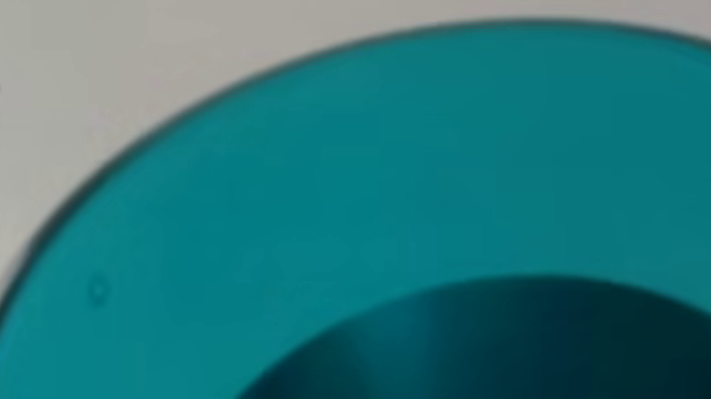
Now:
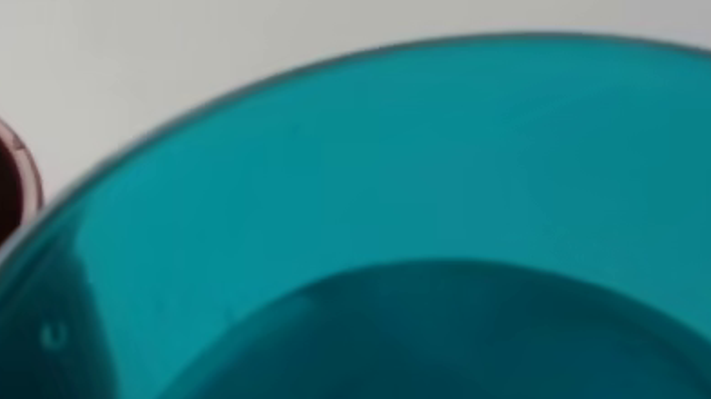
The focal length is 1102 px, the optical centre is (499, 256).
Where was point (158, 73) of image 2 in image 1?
out of view
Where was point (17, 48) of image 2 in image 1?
out of view
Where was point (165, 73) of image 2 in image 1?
out of view
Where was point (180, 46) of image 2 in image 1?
out of view
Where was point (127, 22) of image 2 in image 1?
out of view
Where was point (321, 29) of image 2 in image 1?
out of view
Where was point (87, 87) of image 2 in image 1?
out of view
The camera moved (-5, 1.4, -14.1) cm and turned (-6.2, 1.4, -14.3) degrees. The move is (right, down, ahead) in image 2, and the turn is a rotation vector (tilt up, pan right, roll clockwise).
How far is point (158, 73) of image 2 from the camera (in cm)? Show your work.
Match in image 1: out of view, so can't triangulate
Depth by eye ≈ 36.1 cm
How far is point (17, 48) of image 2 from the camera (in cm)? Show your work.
Match in image 1: out of view, so can't triangulate
Depth by eye ≈ 36.2 cm
